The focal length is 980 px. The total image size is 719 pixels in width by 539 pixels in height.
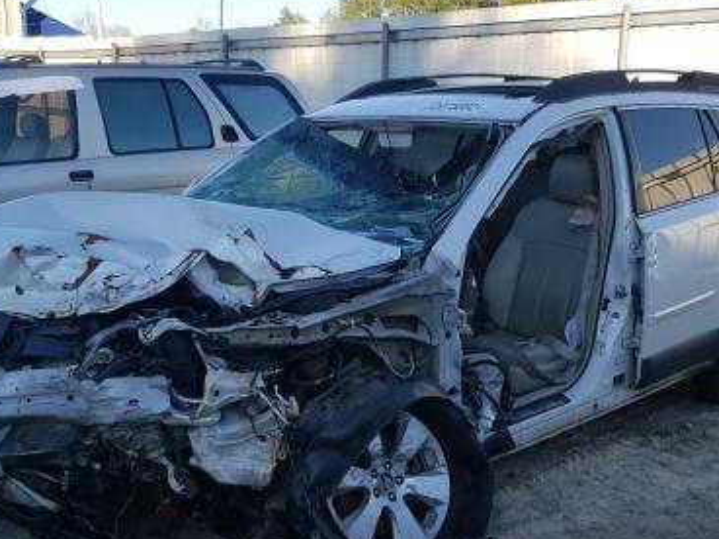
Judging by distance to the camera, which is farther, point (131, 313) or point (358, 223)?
point (358, 223)

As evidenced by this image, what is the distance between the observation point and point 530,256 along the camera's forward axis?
5.11 meters

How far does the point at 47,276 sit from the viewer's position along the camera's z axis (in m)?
3.52

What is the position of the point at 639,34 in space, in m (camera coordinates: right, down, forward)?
(2.98, -2.50, 10.54)

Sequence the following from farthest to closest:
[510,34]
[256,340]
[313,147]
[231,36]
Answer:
[231,36] > [510,34] > [313,147] > [256,340]

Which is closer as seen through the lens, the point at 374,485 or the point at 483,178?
the point at 374,485

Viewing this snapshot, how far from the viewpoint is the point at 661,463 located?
4.93 m

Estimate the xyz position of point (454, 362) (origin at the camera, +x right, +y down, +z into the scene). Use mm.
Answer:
(381, 373, 3914)

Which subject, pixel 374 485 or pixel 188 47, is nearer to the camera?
pixel 374 485

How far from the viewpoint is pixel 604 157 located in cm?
474

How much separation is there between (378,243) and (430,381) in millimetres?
590

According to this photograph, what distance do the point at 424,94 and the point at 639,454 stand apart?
2.21 metres

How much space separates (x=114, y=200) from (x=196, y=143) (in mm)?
4057

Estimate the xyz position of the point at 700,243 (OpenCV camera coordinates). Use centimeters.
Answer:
(175, -13, 502)

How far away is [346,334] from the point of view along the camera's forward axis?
11.6ft

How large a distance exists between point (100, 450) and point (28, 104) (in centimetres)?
491

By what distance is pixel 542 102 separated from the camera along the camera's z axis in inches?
181

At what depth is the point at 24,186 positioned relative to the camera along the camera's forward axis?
7.19m

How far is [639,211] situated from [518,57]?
7.22 m

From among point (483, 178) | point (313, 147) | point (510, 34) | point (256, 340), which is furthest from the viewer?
point (510, 34)

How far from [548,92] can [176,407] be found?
98.3 inches

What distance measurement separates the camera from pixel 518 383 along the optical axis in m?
4.60

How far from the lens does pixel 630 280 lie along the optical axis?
4608 mm
